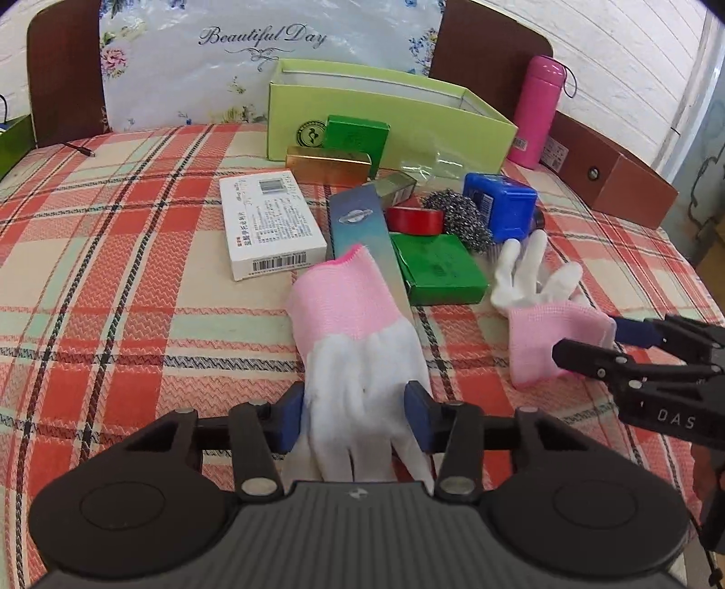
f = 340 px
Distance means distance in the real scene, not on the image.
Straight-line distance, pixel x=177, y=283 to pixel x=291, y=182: 12.9 centimeters.
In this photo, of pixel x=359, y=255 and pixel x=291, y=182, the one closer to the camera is pixel x=359, y=255.
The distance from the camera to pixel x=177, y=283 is 20.5 centimeters.
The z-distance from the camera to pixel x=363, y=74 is 38.6 centimeters.
